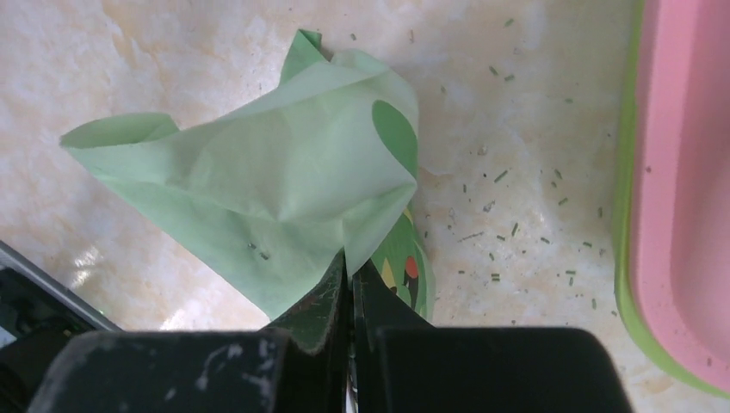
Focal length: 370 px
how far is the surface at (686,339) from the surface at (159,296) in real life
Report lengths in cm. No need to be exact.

approximately 38 cm

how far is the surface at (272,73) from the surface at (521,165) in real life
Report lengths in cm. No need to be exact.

approximately 18 cm

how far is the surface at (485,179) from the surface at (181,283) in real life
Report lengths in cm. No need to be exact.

approximately 28 cm

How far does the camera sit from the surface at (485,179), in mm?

approximately 249 mm

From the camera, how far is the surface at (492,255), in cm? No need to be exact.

approximately 26 cm

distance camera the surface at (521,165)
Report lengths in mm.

approximately 242 mm

